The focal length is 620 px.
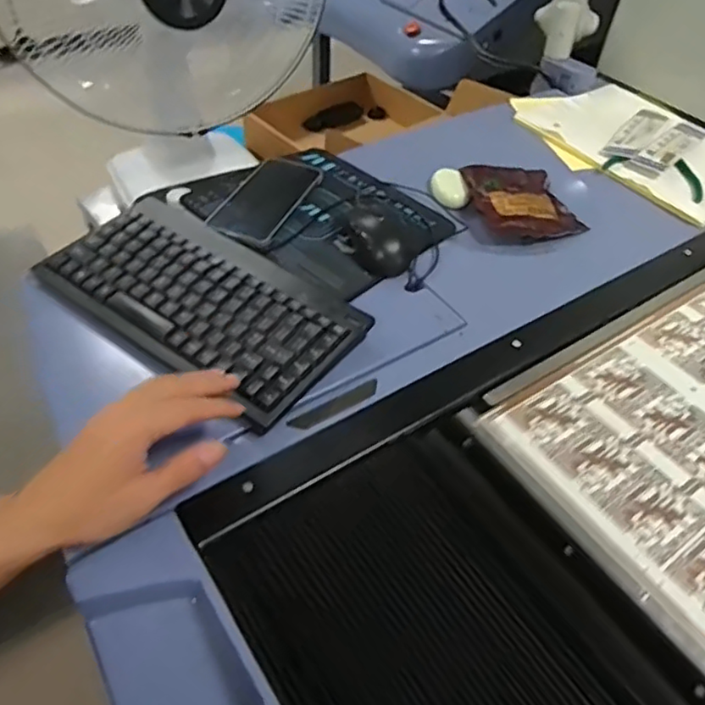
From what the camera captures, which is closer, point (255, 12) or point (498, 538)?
point (498, 538)

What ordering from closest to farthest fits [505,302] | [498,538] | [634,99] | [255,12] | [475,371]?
[498,538]
[475,371]
[505,302]
[634,99]
[255,12]

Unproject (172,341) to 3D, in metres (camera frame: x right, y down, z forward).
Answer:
(-0.152, -0.010, 0.530)

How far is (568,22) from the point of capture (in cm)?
95.7

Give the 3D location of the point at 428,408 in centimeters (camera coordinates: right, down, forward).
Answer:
(6.4, 4.7, 52.4)

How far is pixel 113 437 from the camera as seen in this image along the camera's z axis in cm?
40.1

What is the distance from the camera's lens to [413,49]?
5.220 feet

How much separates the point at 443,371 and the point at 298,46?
0.755m

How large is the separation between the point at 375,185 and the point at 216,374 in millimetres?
376

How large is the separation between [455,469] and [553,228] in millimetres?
377

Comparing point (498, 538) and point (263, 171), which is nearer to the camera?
point (498, 538)

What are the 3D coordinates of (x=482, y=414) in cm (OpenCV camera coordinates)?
(10.9, 5.2, 51.9)

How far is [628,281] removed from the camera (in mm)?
660

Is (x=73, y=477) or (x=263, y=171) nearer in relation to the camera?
(x=73, y=477)

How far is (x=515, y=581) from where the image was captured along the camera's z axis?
0.425 meters

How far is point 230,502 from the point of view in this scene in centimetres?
45.6

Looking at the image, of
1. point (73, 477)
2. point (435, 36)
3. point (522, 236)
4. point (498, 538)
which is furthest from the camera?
point (435, 36)

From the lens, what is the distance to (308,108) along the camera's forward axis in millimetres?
1477

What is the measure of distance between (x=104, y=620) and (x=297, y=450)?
169 millimetres

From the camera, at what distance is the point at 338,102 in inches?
57.68

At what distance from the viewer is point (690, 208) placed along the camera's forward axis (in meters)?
0.755

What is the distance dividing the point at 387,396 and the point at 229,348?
0.140 meters

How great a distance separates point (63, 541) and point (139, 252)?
0.297m
